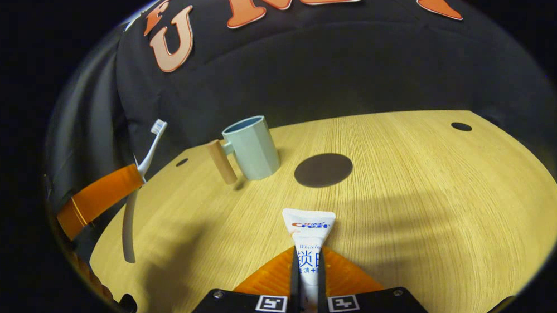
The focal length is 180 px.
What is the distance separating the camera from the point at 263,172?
0.297m

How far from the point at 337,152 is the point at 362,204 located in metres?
0.138

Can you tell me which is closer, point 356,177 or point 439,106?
point 356,177

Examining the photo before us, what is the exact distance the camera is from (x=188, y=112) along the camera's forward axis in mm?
611

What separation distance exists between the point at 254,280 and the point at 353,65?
1.482ft

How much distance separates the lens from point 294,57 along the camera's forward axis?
14.54 inches

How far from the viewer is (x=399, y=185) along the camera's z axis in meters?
0.179

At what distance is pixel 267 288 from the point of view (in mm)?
74

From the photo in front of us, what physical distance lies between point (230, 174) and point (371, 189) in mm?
205

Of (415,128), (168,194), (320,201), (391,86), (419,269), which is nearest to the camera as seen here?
(419,269)

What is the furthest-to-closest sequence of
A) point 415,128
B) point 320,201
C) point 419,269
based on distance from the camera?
point 415,128
point 320,201
point 419,269

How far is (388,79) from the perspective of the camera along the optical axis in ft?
1.066

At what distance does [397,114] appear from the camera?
36.2 cm

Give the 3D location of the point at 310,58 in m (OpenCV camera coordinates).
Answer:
(0.063, -0.266, 0.360)

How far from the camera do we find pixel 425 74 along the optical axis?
0.893 ft

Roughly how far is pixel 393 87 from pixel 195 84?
588 mm

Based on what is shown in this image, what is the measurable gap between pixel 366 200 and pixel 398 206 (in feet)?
0.128

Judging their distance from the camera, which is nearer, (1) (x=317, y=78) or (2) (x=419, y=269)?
(2) (x=419, y=269)

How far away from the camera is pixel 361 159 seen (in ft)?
0.847

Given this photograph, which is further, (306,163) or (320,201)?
(306,163)

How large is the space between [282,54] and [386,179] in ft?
1.271

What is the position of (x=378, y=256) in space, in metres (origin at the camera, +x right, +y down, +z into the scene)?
(0.085, 0.099, 0.115)

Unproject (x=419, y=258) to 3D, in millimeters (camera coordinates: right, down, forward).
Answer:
(118, 98, 91)
